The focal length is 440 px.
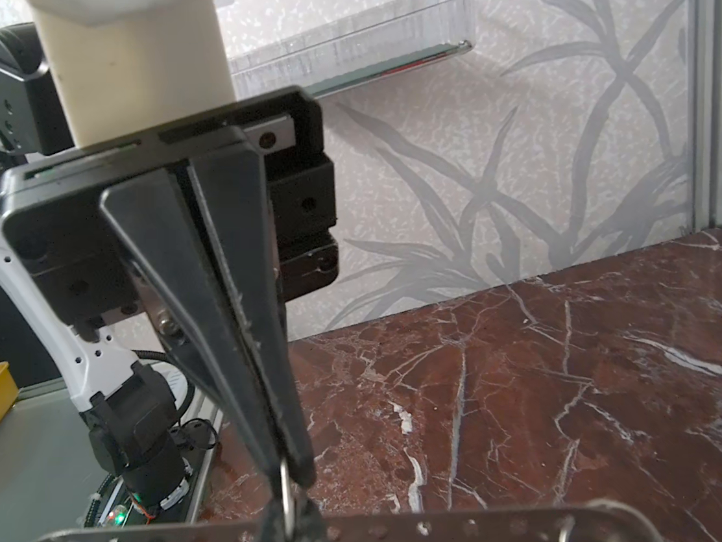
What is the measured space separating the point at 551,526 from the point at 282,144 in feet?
0.40

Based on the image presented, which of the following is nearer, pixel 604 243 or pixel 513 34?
pixel 513 34

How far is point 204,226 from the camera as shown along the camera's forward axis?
0.362 feet

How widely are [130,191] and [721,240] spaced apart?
0.77 meters

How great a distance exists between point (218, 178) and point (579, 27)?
2.242 ft

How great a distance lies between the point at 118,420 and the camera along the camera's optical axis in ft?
1.28

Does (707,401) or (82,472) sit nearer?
(707,401)

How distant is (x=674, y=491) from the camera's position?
0.38 meters

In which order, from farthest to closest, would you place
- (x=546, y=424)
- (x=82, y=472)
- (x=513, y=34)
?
(x=513, y=34), (x=82, y=472), (x=546, y=424)

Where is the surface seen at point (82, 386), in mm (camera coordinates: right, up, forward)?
(-265, -103, 378)

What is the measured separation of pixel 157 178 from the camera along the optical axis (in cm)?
10.8

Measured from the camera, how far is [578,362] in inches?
20.75

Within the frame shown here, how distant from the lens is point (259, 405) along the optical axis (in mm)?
90

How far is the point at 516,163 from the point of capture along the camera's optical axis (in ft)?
2.32

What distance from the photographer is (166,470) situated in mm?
446

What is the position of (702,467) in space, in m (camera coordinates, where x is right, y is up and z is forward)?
(0.261, -0.144, 0.397)

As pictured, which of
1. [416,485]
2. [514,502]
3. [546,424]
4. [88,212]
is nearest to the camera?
[88,212]

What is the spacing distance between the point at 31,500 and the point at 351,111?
2.198 feet

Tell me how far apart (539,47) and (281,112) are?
61.7 cm

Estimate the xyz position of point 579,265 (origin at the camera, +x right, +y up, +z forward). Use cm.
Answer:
(30.6, 0.8, 69.9)

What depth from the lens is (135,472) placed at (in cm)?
42.0

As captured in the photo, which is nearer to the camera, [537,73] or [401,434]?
[401,434]

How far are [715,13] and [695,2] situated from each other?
0.088 feet
